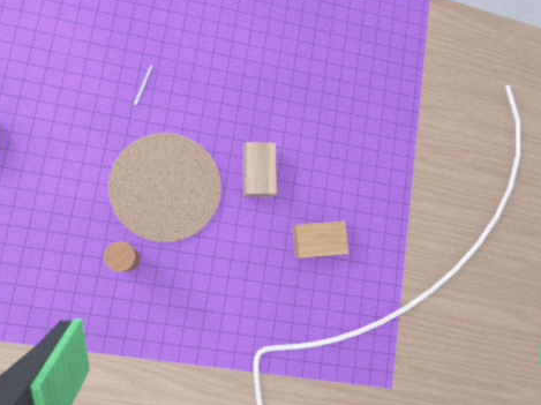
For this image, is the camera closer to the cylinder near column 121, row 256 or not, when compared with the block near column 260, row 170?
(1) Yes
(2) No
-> 1
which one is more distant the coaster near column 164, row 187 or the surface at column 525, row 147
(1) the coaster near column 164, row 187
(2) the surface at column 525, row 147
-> 2
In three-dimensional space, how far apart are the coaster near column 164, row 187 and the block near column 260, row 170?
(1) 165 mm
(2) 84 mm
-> 2
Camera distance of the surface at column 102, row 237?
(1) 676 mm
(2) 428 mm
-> 2
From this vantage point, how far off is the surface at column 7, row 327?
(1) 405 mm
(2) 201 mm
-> 1
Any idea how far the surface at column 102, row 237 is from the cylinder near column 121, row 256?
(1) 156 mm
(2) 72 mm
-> 2
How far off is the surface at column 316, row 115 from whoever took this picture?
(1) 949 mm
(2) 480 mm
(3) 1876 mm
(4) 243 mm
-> 2
